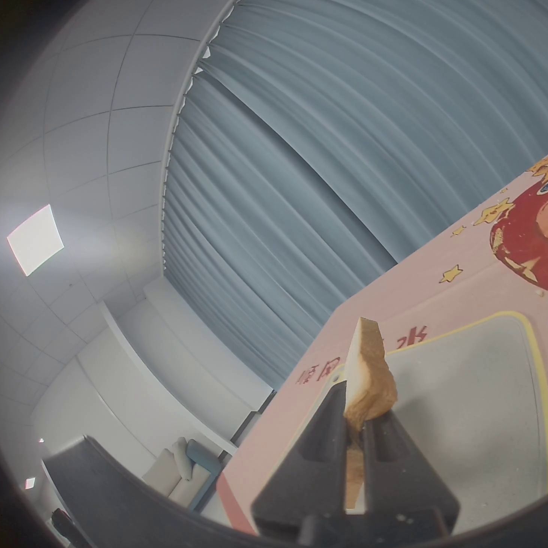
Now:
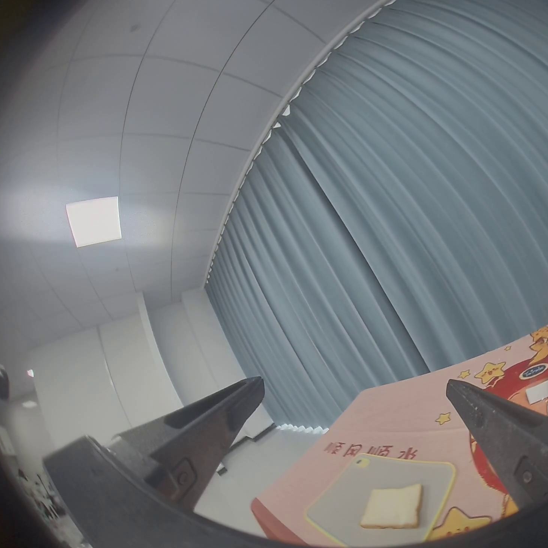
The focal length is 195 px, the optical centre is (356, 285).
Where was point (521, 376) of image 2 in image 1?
[540, 193]
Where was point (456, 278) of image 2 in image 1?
[421, 168]
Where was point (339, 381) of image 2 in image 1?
[320, 323]
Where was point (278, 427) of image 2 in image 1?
[277, 390]
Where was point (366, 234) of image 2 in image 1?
[310, 145]
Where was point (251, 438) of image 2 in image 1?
[257, 411]
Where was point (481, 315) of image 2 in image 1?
[457, 205]
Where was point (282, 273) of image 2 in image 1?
[232, 222]
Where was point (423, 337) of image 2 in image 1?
[397, 243]
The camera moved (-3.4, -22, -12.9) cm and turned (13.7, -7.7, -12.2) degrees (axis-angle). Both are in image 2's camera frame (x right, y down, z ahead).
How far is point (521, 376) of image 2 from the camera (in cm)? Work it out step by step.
Match in image 1: (540, 193)
Lens distortion: too large to triangulate
Estimated depth ≈ 31.1 cm
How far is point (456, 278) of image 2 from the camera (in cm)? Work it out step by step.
Match in image 1: (421, 168)
Lens distortion: too large to triangulate
Estimated depth ≈ 95.4 cm
